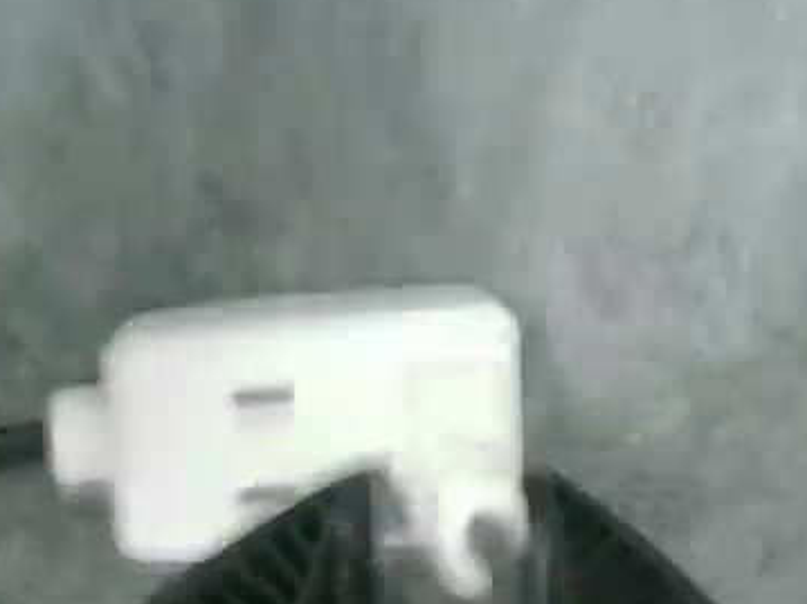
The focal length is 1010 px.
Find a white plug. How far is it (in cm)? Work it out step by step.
Location: (306, 398)
Endpoints: (46, 441), (522, 441)
Span in the image = 522 - 46 = 476 px
Physical span ≈ 6.2 cm
Depth = focal length * physical span / span in the image = 1010 * 6.2 / 476 = 13.2 cm
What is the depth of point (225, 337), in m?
0.124
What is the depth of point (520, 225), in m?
0.146
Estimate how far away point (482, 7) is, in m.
0.142
